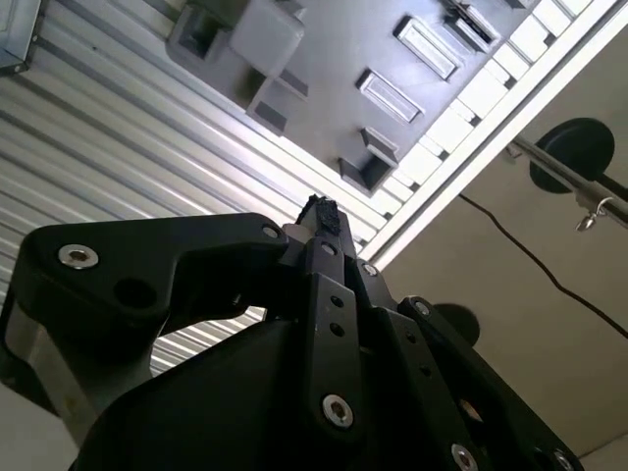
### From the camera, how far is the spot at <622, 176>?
118.8 cm.

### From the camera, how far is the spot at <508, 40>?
30.9 cm.

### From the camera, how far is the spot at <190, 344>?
49.4 cm.

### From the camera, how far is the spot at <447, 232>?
131.9 cm.

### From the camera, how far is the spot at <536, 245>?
135.9 cm.

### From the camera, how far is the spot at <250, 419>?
6.2 cm.

